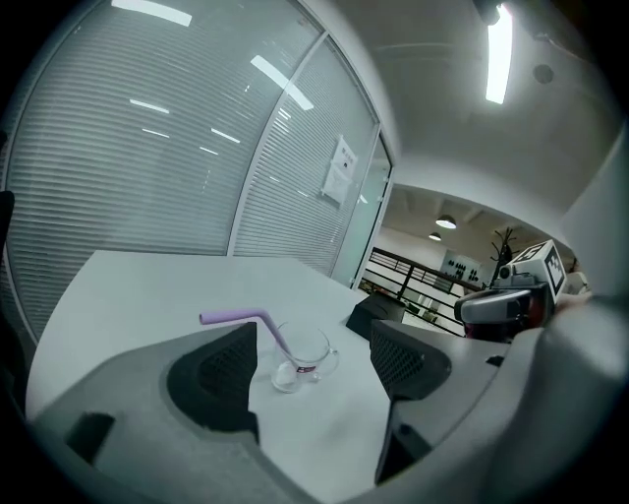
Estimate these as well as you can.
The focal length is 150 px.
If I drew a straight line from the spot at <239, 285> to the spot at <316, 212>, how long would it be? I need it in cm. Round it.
78 cm

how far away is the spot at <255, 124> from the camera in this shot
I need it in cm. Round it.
52 cm

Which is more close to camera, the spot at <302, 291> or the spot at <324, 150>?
The spot at <302, 291>

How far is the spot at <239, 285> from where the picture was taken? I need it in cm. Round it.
45 cm

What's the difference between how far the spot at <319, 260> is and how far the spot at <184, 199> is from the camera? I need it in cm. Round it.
88 cm

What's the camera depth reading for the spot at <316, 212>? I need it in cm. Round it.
107 cm

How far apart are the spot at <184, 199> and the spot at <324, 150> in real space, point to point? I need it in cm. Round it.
88 cm

